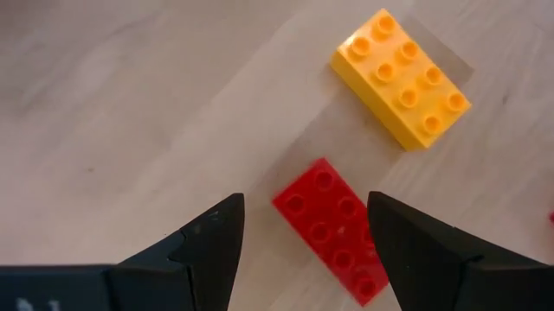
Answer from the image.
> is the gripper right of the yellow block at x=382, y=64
nope
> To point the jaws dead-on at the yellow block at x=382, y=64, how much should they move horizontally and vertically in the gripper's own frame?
36 millimeters right / 52 millimeters up
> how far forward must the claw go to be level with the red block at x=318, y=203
14 millimeters
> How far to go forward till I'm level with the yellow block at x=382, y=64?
37 millimeters
